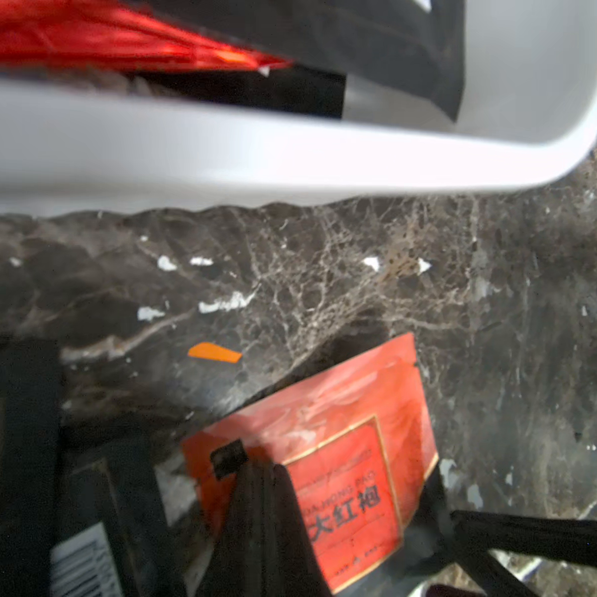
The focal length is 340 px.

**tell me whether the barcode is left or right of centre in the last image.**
left

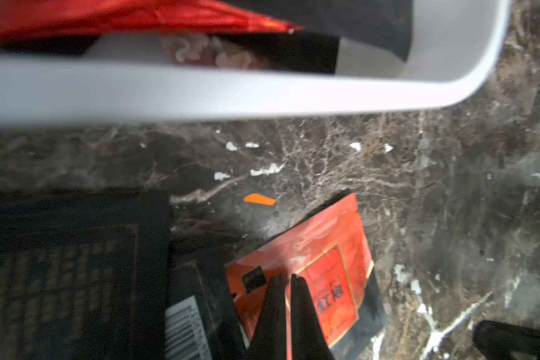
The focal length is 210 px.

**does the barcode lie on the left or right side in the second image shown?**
left

